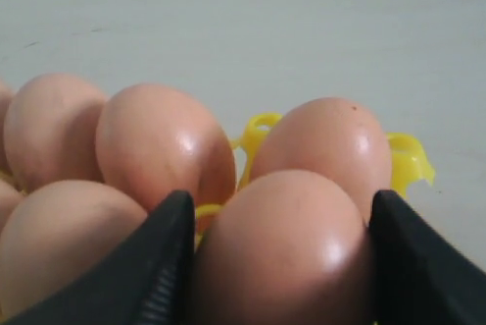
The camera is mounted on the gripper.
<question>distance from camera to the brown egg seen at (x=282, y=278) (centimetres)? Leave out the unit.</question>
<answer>8.5</answer>
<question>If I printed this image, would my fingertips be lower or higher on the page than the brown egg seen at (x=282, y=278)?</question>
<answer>higher</answer>
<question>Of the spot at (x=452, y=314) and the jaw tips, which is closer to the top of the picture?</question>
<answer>the jaw tips</answer>
